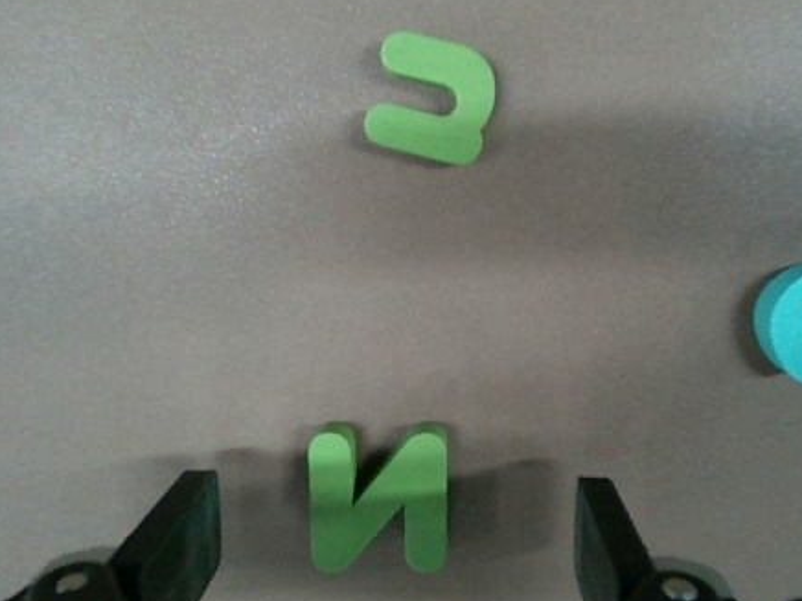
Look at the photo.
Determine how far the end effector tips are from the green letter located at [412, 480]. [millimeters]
16 mm.
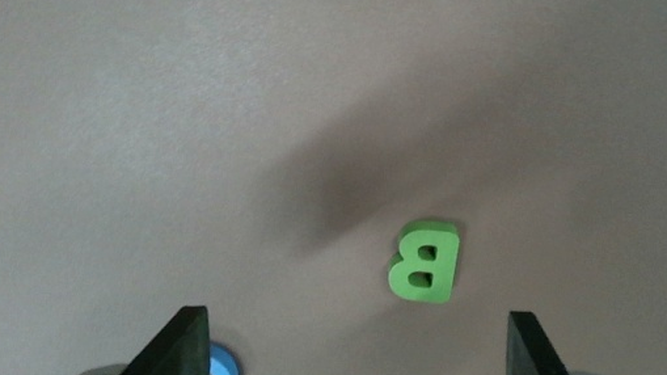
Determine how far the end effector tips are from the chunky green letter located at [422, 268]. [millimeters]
41 mm.
